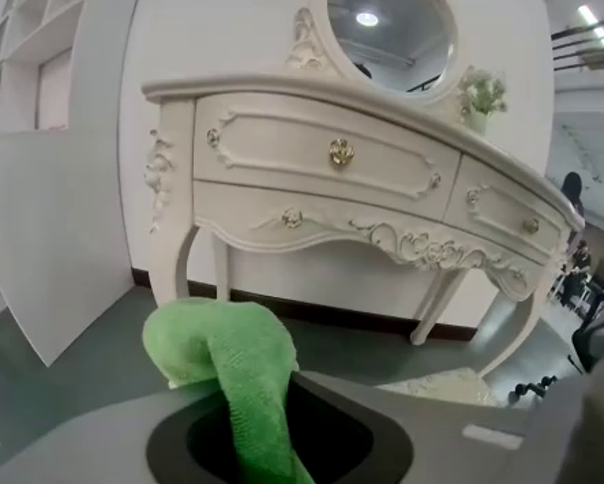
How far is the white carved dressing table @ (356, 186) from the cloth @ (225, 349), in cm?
27.5 centimeters.
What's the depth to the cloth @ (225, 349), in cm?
7.1 centimeters.
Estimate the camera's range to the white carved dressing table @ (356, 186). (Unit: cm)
29.2 centimeters.
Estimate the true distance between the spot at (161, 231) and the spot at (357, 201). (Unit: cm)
32.1 centimeters.
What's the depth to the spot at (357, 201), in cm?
30.3 centimeters.
